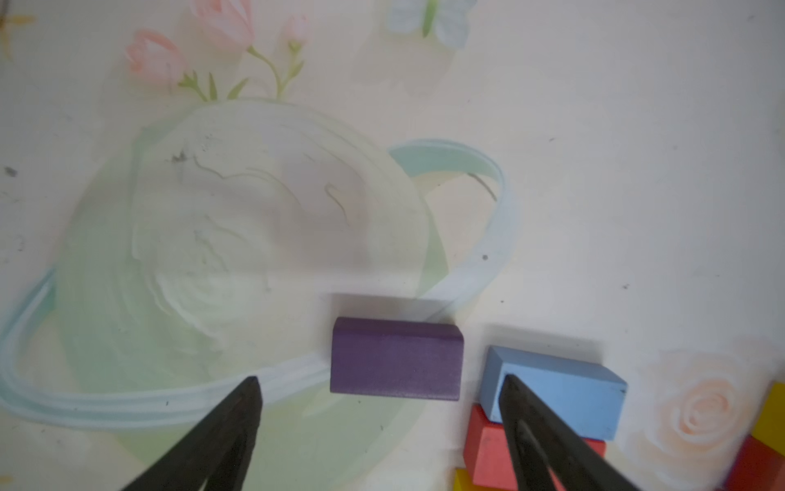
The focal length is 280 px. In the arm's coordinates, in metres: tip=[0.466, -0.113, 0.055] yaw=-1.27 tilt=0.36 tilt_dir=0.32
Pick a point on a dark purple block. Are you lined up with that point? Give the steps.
Dark purple block: pixel (396, 359)
Where the gripper would land: (384, 346)
Offset right in the image ≈ 0.006 m
Offset up in the image ≈ -0.005 m
Image right, in the arm's axes = (cos(yaw), sin(yaw)) = (cos(-1.27), sin(-1.27)) = (0.296, -0.955)
Image up, in the arm's axes = (-sin(yaw), cos(yaw)) = (0.955, 0.296)
Move = offset right × image right + offset up × image up = 0.006 × (0.296, -0.955) + (-0.005) × (0.955, 0.296) = (-0.003, -0.007) m
Goal = tip + move = (0.466, -0.113) + (-0.003, -0.007) = (0.463, -0.120) m
Distance to move = √((-0.003)² + (-0.007)²) = 0.008 m
Lined up (within 0.02 m)? 0.008 < 0.02, so yes
